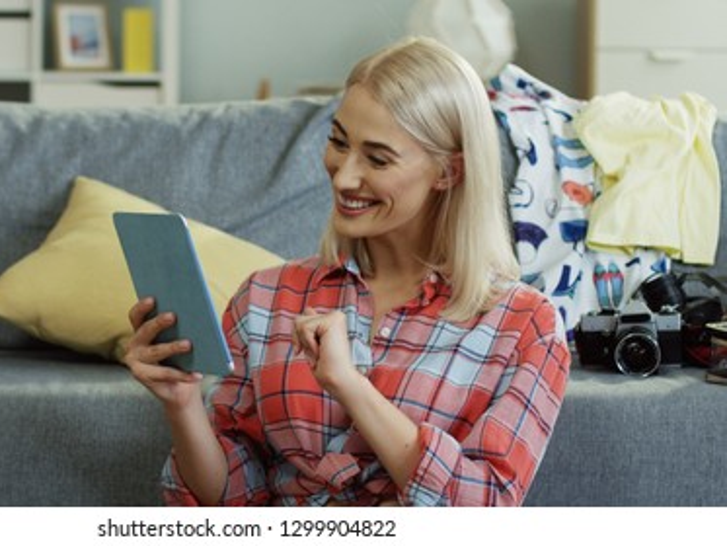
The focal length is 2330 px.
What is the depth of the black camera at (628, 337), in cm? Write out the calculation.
Endpoints: (574, 340), (683, 340)
Physical size ≈ 17.1 cm
Size in pixels = 683 - 574 = 109 px
Distance = focal length * physical size / size in pixels = 2330 * 17.1 / 109 = 365.5 cm
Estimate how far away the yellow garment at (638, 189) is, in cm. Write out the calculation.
Endpoints: (688, 92), (688, 263)
Physical size ≈ 30.7 cm
Size in pixels = 263 - 92 = 171 px
Distance = focal length * physical size / size in pixels = 2330 * 30.7 / 171 = 418.3 cm
